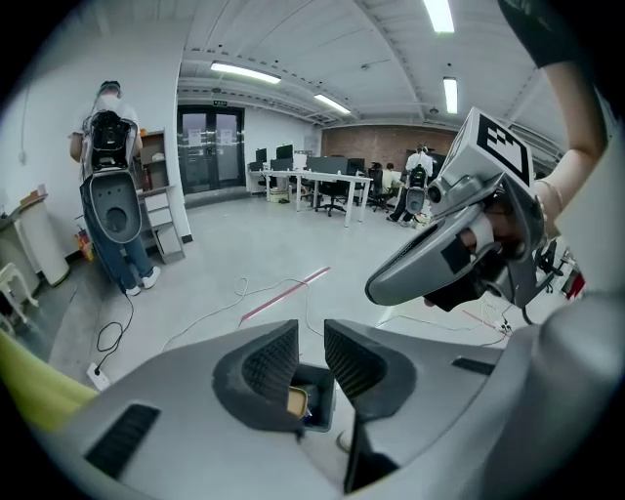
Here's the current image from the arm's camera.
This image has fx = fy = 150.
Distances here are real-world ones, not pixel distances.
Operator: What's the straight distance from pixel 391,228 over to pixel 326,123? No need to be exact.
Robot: 16 feet
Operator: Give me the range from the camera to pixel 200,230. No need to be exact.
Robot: 6 feet
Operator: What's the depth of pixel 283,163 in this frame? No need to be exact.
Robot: 9 feet
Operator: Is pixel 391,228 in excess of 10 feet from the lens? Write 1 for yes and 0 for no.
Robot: 0
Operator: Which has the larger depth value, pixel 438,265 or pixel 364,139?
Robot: pixel 364,139
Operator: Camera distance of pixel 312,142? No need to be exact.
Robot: 16 feet
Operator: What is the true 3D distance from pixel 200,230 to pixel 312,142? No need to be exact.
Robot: 17 feet
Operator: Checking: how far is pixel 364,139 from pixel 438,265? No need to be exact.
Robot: 18 feet
